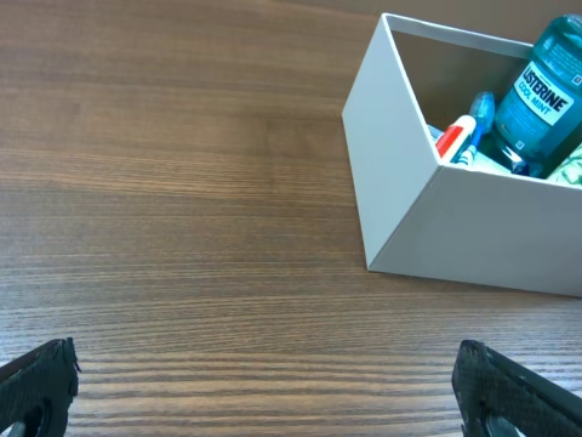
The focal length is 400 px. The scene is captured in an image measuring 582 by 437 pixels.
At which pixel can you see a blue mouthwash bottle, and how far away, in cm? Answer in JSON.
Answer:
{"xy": [564, 86], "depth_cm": 30.7}

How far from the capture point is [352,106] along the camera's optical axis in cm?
36.7

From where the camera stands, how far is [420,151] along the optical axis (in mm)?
229

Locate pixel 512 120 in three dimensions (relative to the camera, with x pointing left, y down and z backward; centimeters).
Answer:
(-18.9, -8.4, -34.7)

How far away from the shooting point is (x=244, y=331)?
0.762 ft

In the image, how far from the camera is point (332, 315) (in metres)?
0.253

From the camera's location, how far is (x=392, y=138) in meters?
0.269

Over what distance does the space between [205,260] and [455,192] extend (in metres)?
0.156

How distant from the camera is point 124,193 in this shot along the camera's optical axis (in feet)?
0.906

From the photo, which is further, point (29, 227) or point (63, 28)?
point (63, 28)

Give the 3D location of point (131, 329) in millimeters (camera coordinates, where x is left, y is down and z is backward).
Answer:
(90, 63, -217)

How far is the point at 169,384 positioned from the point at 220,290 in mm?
62

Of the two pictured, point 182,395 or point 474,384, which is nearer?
point 474,384

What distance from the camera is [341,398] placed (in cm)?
22.1

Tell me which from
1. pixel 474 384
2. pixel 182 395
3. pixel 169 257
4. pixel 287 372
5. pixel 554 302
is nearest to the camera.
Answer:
pixel 474 384

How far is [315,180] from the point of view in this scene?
0.331m

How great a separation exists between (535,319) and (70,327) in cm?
30.6

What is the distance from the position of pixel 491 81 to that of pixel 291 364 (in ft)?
1.029
